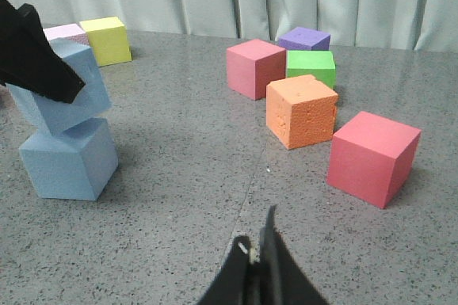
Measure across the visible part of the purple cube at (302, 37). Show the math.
Real size ~ 7.7 cm
Opposite edges: (279, 37), (330, 39)
Size in pixels = sqrt((330 - 279)**2 + (39 - 37)**2) = 51 px
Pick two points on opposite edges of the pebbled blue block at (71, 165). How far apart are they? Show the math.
Real size ~ 6.7 cm
Opposite edges: (63, 132), (79, 199)
Size in pixels = sqrt((79 - 63)**2 + (199 - 132)**2) = 69 px
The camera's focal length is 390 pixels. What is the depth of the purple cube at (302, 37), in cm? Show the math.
Distance = focal length * real size / size in pixels = 390 * 7.7 / 51 = 58.9 cm
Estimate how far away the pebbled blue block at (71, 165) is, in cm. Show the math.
Distance = focal length * real size / size in pixels = 390 * 6.7 / 69 = 37.9 cm
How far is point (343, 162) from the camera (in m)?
0.374
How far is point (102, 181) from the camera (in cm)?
39.5
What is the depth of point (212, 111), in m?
0.528
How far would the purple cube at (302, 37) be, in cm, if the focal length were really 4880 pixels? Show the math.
Distance = focal length * real size / size in pixels = 4880 * 7.7 / 51 = 736.8 cm
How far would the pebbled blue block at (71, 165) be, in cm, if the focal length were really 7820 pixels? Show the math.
Distance = focal length * real size / size in pixels = 7820 * 6.7 / 69 = 759.3 cm
